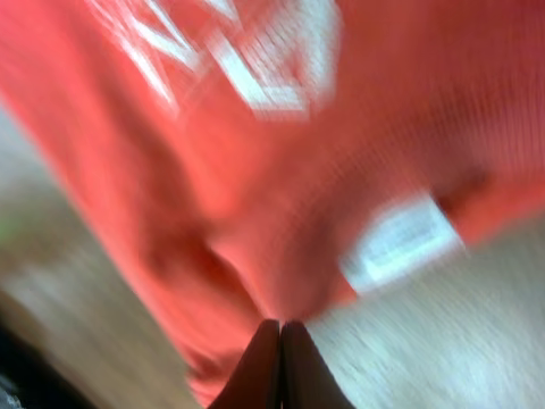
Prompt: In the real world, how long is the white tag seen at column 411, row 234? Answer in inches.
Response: Approx. 1.7in

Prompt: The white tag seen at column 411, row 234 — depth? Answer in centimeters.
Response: Approx. 12.8cm

